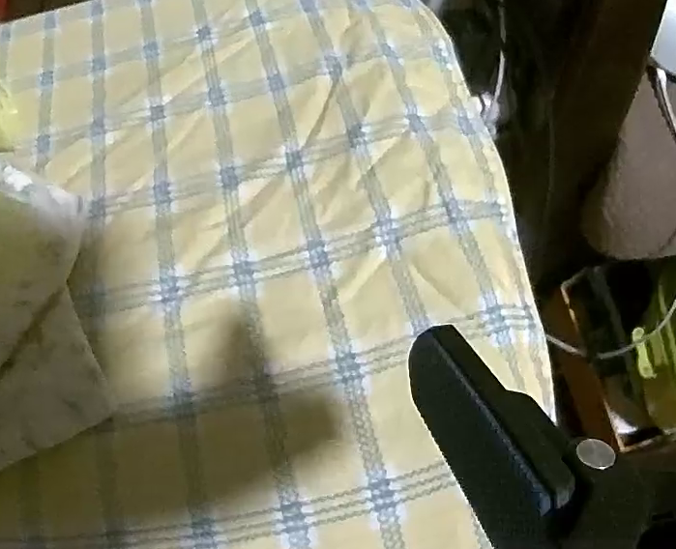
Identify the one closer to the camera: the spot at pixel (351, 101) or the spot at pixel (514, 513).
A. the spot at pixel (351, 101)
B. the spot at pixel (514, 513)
B.
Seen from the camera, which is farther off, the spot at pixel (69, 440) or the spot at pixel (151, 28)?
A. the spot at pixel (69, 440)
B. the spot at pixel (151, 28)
B.
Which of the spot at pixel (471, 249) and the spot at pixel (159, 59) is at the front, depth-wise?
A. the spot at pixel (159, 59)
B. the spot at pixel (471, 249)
B.
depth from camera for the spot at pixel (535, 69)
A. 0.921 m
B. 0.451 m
B.
